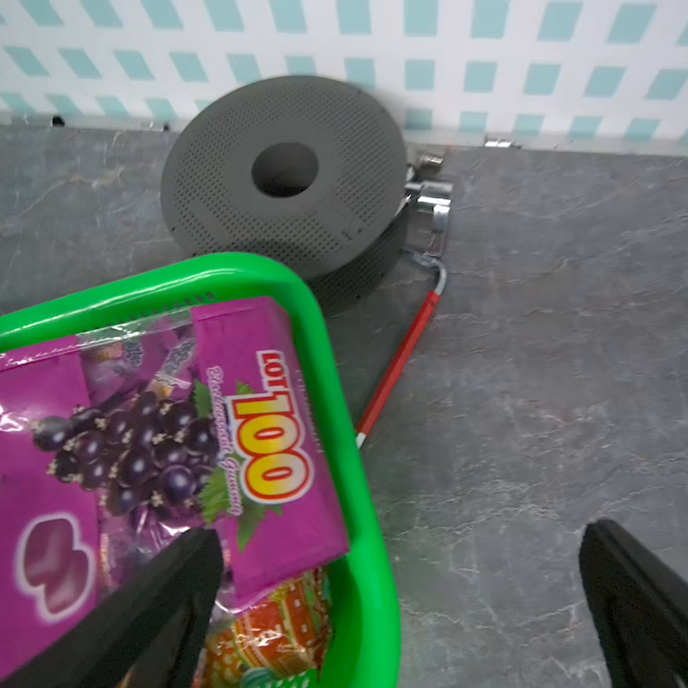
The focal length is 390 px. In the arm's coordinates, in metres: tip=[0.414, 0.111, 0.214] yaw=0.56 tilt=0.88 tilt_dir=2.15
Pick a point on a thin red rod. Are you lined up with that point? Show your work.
Thin red rod: pixel (397, 365)
Where the gripper would land, going straight down: (409, 534)
Gap right in the picture ~ -0.009 m
Gap up in the picture ~ 0.115 m
Picture right, in the arm's axes = (cos(yaw), sin(yaw)) = (cos(0.56), sin(0.56)) = (0.847, 0.531)
Picture up, in the arm's axes = (-sin(yaw), cos(yaw)) = (-0.531, 0.847)
Move = gap right * picture right + gap up * picture up = -0.009 * (0.847, 0.531) + 0.115 * (-0.531, 0.847) = (-0.069, 0.093) m
Goal = tip + move = (0.414, 0.111) + (-0.069, 0.093) = (0.345, 0.204) m
Length of the move = sqrt((-0.069)**2 + 0.093**2) = 0.116 m
Lined up (within 0.02 m)? 0.116 >= 0.02, so no
